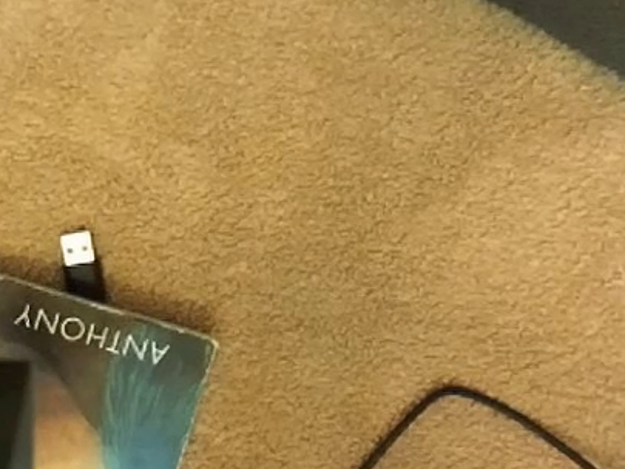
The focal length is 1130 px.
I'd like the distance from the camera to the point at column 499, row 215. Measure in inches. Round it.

19

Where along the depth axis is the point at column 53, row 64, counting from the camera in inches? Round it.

17

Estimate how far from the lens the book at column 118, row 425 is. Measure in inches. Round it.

17

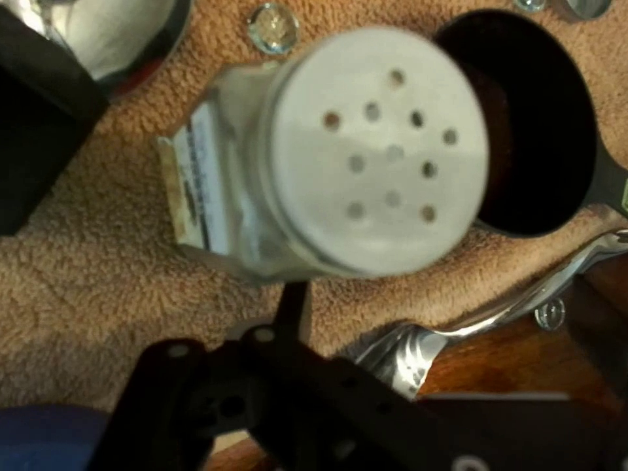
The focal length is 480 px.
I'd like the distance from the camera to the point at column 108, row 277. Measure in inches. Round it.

6

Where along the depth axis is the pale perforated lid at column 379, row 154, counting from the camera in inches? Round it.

3

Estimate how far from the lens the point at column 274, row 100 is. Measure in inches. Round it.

3

